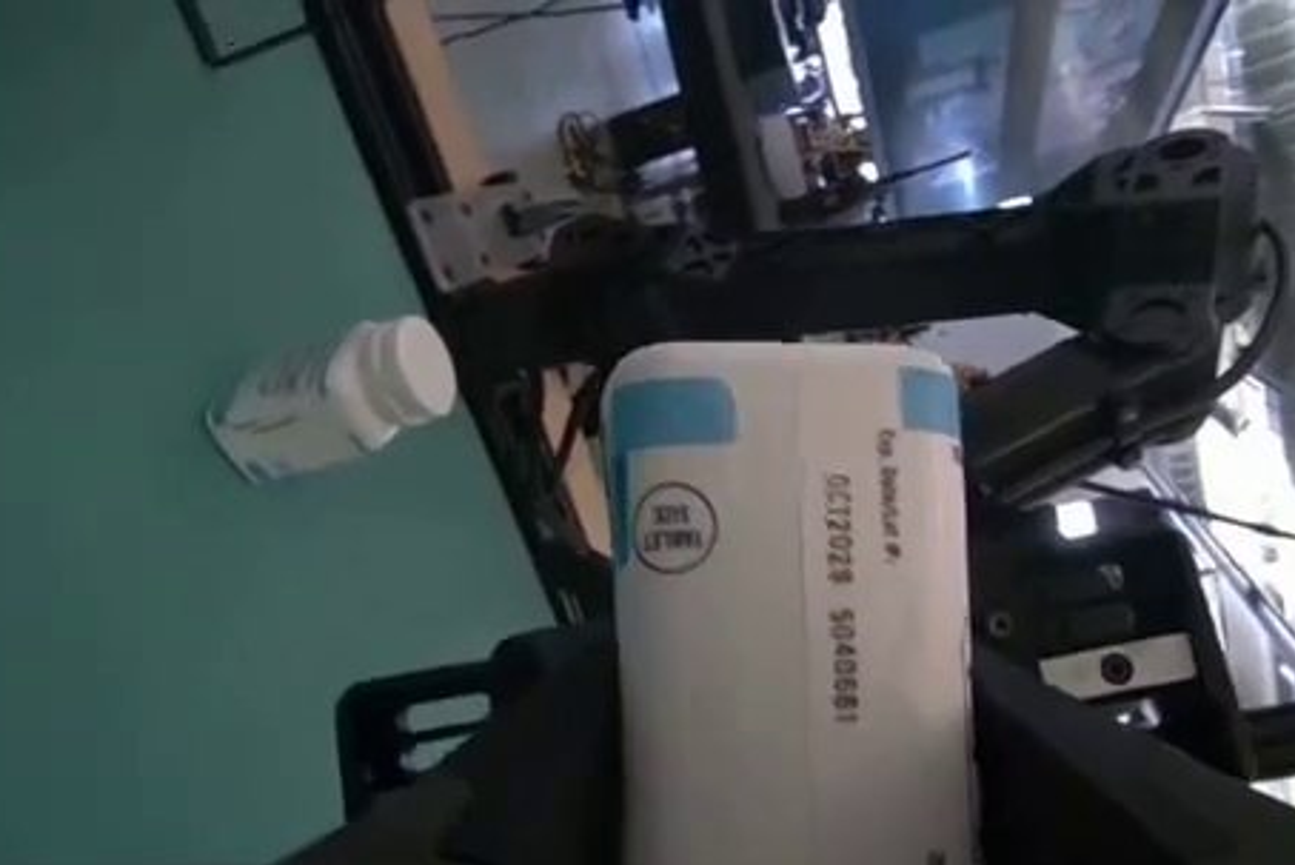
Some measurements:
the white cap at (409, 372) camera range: 14 in
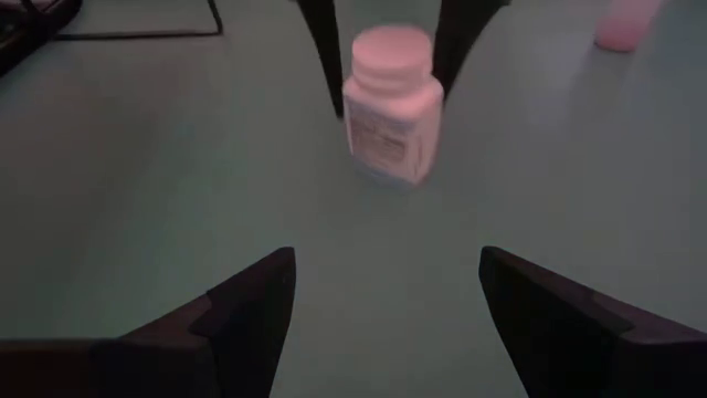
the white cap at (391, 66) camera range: 7 in
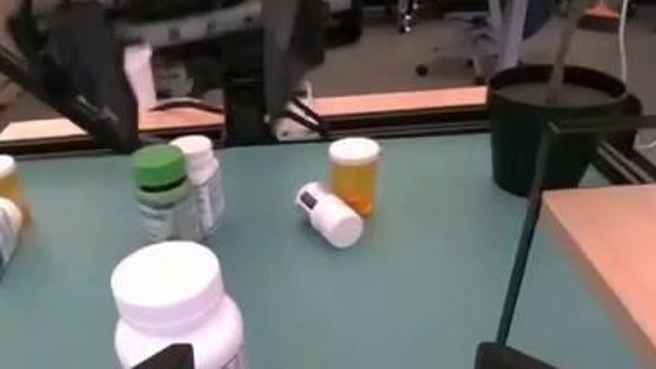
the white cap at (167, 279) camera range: 10 in
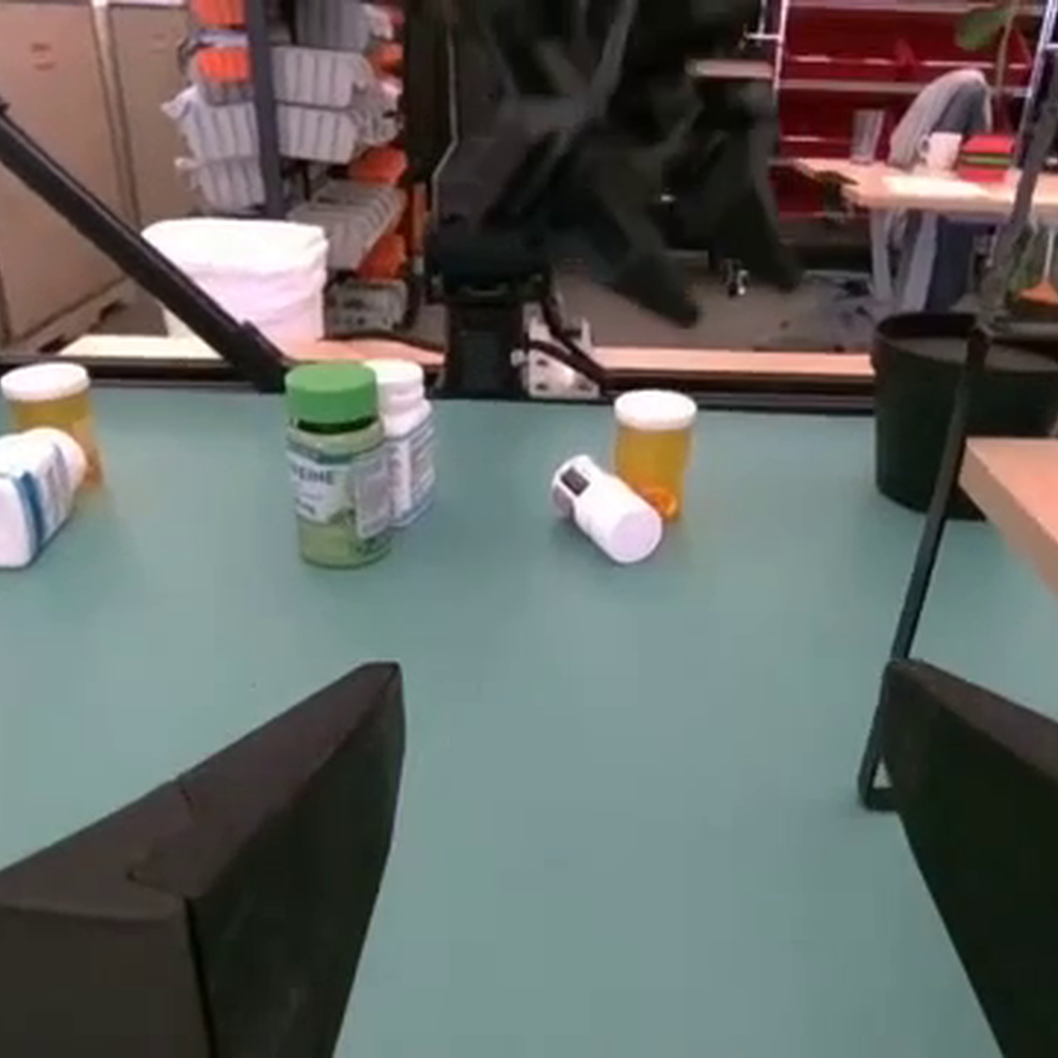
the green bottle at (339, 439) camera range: 18 in
